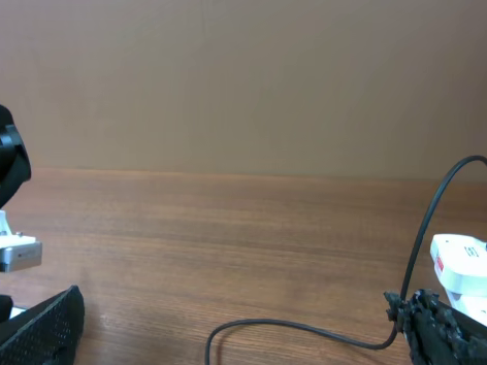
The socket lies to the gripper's right.
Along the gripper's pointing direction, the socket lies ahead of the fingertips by 6.5 inches.
